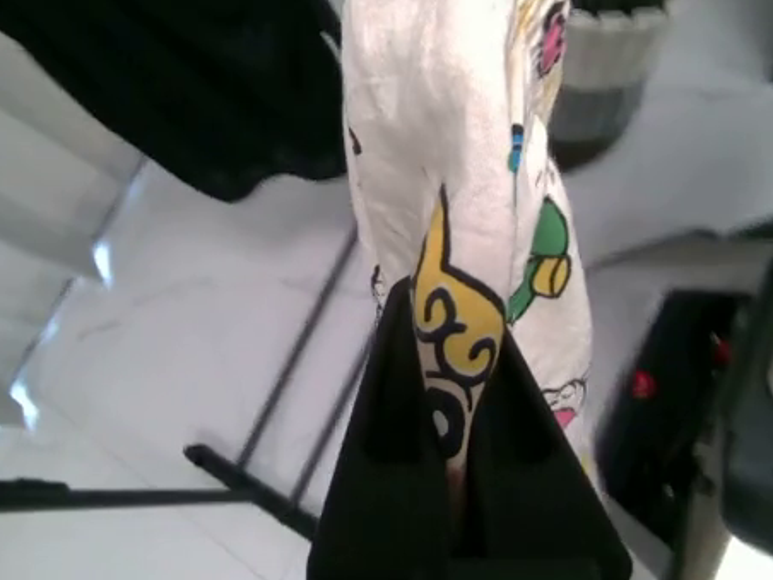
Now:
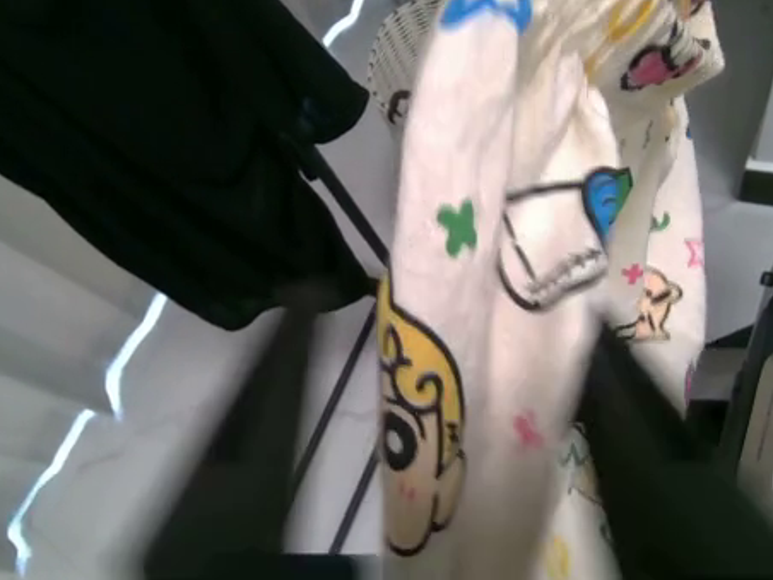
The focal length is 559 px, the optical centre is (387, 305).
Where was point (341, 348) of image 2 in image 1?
[337, 227]
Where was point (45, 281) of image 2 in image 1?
[26, 140]
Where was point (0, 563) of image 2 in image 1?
[9, 420]
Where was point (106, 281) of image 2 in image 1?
[92, 143]
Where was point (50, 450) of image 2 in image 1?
[45, 312]
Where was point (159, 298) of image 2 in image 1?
[147, 164]
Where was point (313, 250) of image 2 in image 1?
[320, 112]
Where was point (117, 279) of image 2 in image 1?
[99, 143]
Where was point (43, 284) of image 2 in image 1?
[24, 144]
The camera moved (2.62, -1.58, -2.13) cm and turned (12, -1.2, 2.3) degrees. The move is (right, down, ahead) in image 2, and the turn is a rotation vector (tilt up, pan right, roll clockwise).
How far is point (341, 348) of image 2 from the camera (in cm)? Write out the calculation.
In image 1: (337, 227)
Lens distortion: small
Without the rotation = (337, 227) rotated by (-12, 1.2, -2.3) degrees = (348, 346)
Disparity in x = 348 − 341 = 7 px, too small to triangulate
Estimated depth ≈ 125.2 cm
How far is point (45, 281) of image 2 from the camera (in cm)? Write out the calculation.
In image 1: (26, 140)
Lens distortion: small
Without the rotation = (26, 140) rotated by (-12, 1.2, -2.3) degrees = (51, 276)
Disparity in x = 51 − 45 = 6 px, too small to triangulate
Estimated depth ≈ 131.7 cm
